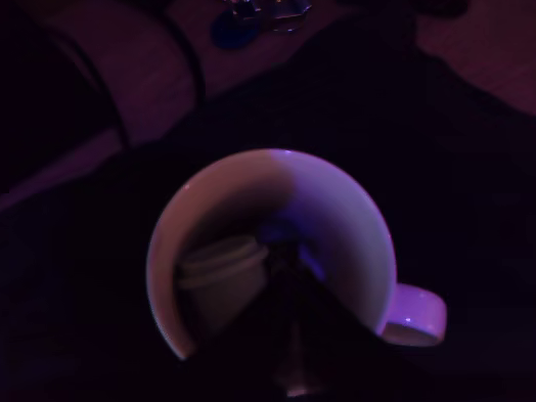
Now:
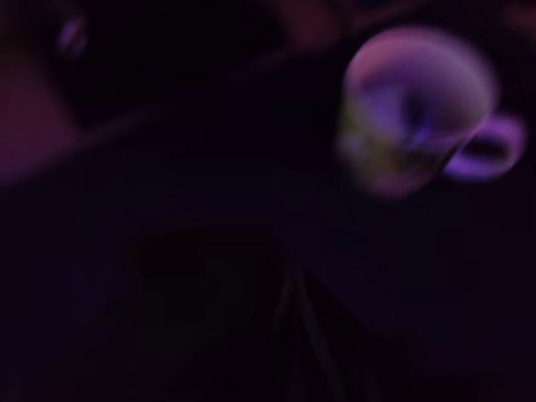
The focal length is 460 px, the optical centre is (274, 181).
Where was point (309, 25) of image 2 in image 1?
[137, 100]
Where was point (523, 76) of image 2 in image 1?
[434, 151]
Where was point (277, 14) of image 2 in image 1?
[87, 90]
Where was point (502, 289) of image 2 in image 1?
out of view
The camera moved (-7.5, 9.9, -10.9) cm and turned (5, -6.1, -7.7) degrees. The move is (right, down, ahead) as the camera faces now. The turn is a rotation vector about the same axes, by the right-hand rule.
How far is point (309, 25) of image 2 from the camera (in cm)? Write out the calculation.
In image 1: (137, 100)
Lens distortion: small
With the camera's turn undone = (137, 100) rotated by (-5, 6.1, 7.7) degrees = (199, 129)
Shift in x = 199 - 309 = -110 px
Pixels from centre = 199 - 274 = -75 px
Depth = (focal length * move right - pixels from centre * move ahead) / shift = (460 * (-7.5) - (-75) * (-10.9)) / (-110) = (-3450 - 817.5) / (-110) = -4267.5 / (-110) = 38.8 cm
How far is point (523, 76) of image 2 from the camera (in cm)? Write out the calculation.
In image 1: (434, 151)
Lens distortion: small
With the camera's turn undone = (434, 151) rotated by (-5, 6.1, 7.7) degrees = (491, 217)
Shift in y = 217 - 76 = 141 px
Pixels from centre = 217 - 181 = 36 px
Depth = (focal length * move down - pixels from centre * move ahead) / shift = (460 * 9.9 - 36 * (-10.9)) / 141 = (4554 - (-392.4)) / 141 = 4946.4 / 141 = 35.1 cm
